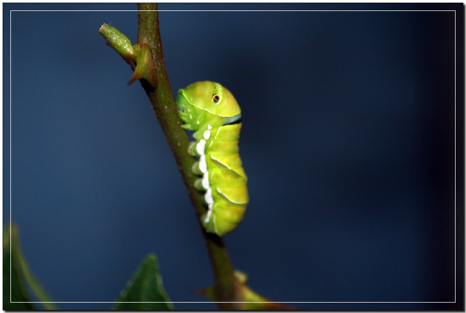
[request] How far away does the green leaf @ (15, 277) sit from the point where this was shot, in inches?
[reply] 6.0
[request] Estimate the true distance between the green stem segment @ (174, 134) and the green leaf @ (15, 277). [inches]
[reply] 2.1
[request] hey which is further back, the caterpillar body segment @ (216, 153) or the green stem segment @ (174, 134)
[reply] caterpillar body segment
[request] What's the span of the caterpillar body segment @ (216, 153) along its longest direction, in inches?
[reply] 1.7
